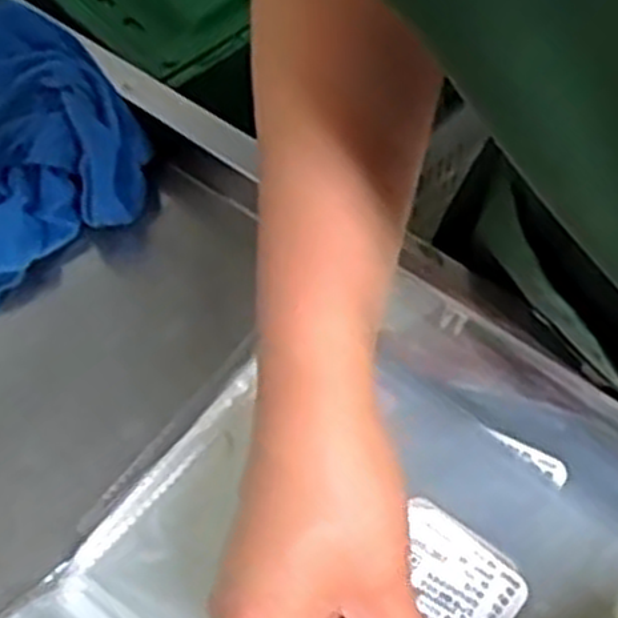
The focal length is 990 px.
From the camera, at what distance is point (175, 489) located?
0.455 metres

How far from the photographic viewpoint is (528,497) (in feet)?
1.491

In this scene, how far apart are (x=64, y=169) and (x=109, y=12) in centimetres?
17.0

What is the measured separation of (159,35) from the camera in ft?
2.095

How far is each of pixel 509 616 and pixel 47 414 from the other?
24.4cm

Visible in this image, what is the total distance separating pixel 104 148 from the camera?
525 millimetres

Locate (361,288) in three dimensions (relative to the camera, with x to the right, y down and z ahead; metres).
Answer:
(0.018, -0.007, 0.337)

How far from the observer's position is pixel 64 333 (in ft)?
1.726

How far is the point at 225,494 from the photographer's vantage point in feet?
1.481

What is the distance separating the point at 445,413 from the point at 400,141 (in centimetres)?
16.1

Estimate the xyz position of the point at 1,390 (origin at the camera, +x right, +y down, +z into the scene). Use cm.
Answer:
(-15.6, 4.2, 51.0)

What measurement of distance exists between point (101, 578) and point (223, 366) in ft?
0.382

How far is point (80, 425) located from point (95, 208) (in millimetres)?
117

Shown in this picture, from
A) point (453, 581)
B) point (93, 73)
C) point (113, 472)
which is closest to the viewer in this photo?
point (453, 581)

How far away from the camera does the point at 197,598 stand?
43.1cm

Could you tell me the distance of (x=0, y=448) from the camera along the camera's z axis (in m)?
0.493

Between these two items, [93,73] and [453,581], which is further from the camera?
[93,73]

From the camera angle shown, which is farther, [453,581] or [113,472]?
[113,472]

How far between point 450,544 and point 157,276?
0.219 m

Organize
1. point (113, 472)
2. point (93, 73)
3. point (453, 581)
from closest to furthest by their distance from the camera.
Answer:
point (453, 581)
point (113, 472)
point (93, 73)

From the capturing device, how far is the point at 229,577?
0.321 meters

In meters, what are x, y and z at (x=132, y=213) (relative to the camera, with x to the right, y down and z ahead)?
(-0.096, -0.052, 0.544)
